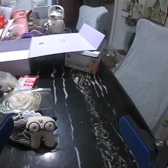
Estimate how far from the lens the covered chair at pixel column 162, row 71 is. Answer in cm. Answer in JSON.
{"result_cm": 44.4}
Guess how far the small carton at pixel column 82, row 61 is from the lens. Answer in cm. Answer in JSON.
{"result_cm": 42.6}
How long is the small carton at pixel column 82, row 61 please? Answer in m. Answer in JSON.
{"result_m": 0.121}
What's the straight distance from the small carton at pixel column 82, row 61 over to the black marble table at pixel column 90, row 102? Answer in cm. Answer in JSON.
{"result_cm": 15.6}
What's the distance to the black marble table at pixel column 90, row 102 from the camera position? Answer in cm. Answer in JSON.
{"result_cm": 32.4}
